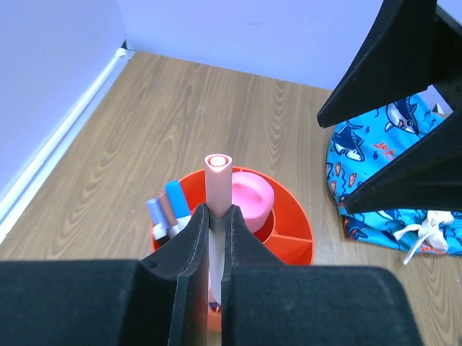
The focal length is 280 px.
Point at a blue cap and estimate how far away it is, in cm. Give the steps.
Position in the image: (178, 203)
Opposite edges: (170, 181), (183, 216)
Span in the image = √((183 − 170)² + (216 − 181)²) = 37 px
True span ≈ 3.1 cm
Distance = focal length × true span / span in the image = 280 × 3.1 / 37 = 23.5 cm
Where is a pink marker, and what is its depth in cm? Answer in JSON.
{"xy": [219, 163], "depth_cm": 12.2}
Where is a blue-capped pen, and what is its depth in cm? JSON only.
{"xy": [161, 225], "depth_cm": 23.0}
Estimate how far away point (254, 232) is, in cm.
23.7
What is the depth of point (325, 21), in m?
0.497
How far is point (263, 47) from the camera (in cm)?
55.3
